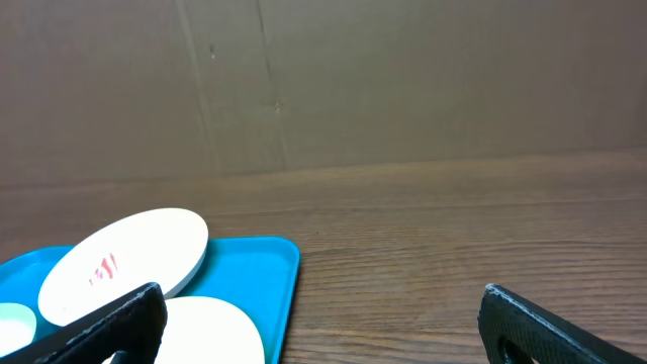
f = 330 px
**Question:** Of two statements, 'the white plate located at <147, 249> is left of the centre' and 'the white plate located at <147, 249> is right of the centre', which is false, the first or the second?
**Answer:** The second

**Question:** Which side of the white plate located at <147, 249> would you tap to send it toward the middle of the picture, left or right?
**Answer:** Left

